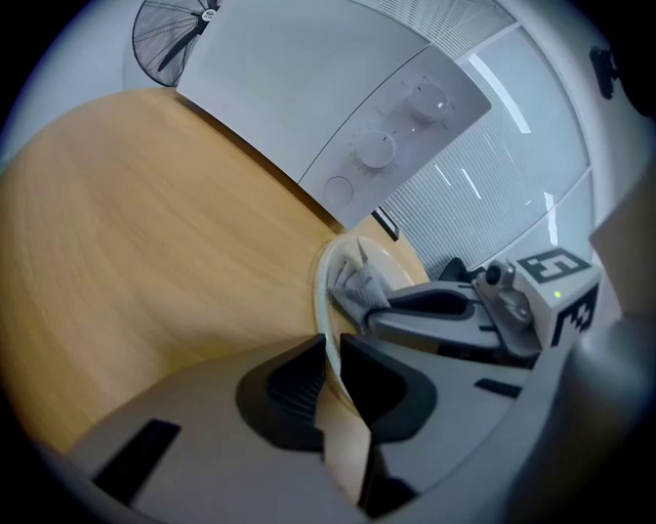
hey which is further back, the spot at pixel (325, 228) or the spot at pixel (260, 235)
spot at pixel (325, 228)
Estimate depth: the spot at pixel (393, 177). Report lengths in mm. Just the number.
155
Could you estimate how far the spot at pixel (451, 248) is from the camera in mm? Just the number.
842
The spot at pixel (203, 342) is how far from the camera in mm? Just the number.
65
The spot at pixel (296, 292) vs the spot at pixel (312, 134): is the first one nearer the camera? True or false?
true
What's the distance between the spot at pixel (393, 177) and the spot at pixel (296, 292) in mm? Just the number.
159
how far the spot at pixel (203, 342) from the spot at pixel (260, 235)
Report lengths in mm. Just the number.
94
